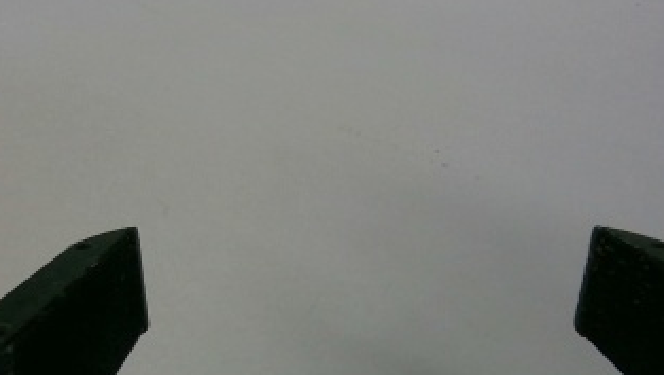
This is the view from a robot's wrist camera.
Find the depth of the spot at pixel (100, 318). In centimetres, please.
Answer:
Approximately 7.5 centimetres
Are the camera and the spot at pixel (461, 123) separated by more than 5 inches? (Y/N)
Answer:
Y
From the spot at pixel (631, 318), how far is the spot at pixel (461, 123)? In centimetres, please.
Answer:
Approximately 13.9 centimetres
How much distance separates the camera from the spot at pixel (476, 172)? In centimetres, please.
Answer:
Approximately 19.0 centimetres
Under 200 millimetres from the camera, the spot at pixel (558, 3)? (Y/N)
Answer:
N
